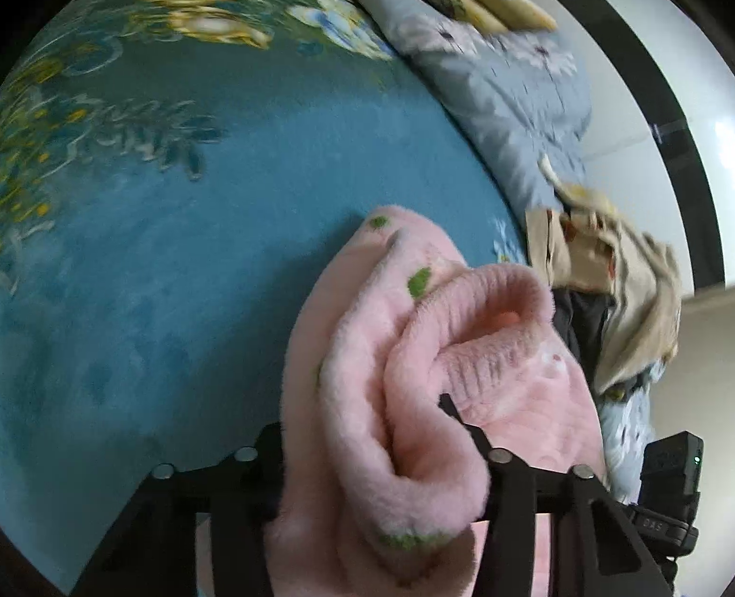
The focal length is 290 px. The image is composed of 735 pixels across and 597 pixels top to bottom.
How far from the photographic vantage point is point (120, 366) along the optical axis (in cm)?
9.8

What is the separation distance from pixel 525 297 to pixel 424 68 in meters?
0.410

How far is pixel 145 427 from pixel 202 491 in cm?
7.2

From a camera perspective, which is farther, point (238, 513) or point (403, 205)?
point (403, 205)

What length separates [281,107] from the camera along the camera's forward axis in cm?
18.7

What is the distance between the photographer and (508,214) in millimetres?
362

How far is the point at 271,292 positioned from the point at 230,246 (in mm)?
34

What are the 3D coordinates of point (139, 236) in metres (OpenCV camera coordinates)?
(-0.116, -0.034, 0.114)

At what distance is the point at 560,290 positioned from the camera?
13.73 inches

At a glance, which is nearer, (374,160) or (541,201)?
(374,160)

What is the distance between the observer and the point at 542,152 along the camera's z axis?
1.413 feet

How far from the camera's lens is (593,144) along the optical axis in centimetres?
108.1

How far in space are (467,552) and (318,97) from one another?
0.299 metres

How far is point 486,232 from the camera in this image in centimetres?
31.1

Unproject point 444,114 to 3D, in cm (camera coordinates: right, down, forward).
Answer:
(10.6, -25.8, 34.1)

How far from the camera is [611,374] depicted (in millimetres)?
298

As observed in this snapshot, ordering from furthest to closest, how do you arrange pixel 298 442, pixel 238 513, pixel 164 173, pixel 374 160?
pixel 374 160 → pixel 164 173 → pixel 298 442 → pixel 238 513

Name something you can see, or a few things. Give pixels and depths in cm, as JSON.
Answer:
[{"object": "pink fleece garment", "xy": [426, 367], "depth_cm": 9.5}, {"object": "grey-blue quilt", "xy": [498, 81], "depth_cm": 34.2}]
